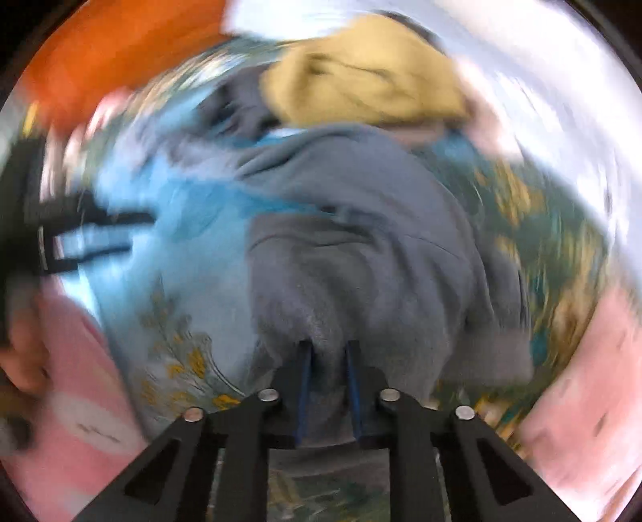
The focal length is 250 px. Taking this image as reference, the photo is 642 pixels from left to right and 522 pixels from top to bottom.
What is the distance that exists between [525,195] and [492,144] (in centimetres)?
10.2

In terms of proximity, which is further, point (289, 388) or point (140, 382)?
point (140, 382)

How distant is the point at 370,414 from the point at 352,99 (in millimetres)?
318

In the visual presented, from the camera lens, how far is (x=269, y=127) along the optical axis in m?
0.336

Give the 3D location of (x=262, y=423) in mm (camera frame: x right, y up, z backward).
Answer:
(-19, -43, -65)

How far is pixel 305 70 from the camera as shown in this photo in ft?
0.806

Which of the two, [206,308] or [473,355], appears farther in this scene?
[206,308]

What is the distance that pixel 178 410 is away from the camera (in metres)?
0.196

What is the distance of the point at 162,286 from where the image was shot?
0.848ft

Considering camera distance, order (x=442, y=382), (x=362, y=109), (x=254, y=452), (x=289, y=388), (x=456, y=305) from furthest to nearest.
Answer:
(x=362, y=109), (x=442, y=382), (x=456, y=305), (x=289, y=388), (x=254, y=452)

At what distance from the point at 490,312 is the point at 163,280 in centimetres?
36.5

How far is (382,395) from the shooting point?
0.075 metres

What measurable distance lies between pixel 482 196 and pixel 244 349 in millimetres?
347

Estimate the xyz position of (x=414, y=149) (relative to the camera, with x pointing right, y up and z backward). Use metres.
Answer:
(0.125, 0.185, -0.294)

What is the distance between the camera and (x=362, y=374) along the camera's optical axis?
0.298ft

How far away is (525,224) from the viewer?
253 millimetres

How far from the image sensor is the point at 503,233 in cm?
25.0
